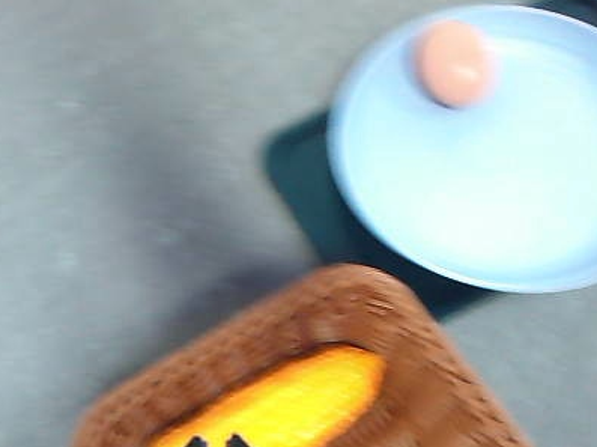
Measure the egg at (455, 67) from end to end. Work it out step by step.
Physical size ≈ 5.8 cm
Edge pixels: (440, 21), (468, 105)
Apparent size = √((468 - 440)² + (105 - 21)²) = 89 px
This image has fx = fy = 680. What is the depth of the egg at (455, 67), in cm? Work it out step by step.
Depth = focal length × physical size / apparent size = 680 × 5.8 / 89 = 44.3 cm
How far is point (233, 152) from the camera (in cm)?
48.2
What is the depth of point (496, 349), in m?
0.406
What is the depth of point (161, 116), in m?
0.502
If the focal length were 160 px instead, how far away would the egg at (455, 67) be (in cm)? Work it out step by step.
Depth = focal length × physical size / apparent size = 160 × 5.8 / 89 = 10.4 cm
